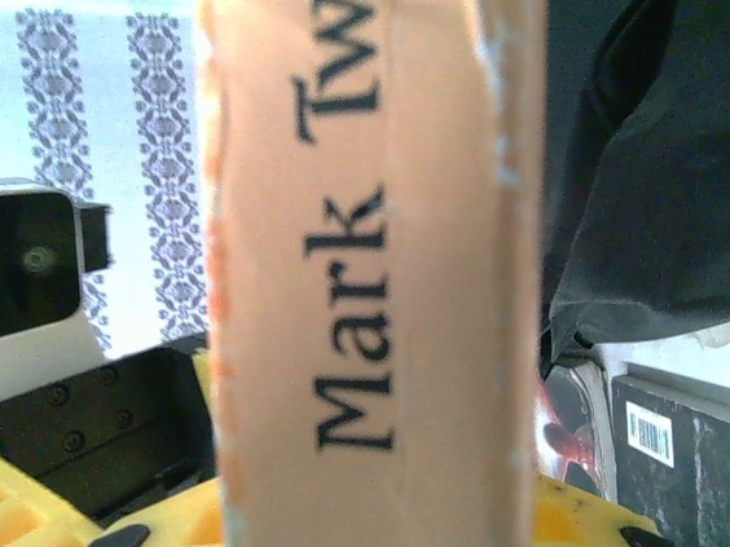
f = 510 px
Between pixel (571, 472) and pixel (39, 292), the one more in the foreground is pixel (39, 292).
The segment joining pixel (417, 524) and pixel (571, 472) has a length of 15.8 inches.
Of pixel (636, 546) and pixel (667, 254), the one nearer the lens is pixel (636, 546).
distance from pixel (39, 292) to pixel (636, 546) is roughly 6.4 inches
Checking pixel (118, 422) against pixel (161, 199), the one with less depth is pixel (118, 422).
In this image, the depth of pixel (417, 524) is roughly 2.0 inches.
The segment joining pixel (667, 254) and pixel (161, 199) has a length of 27.1 inches.
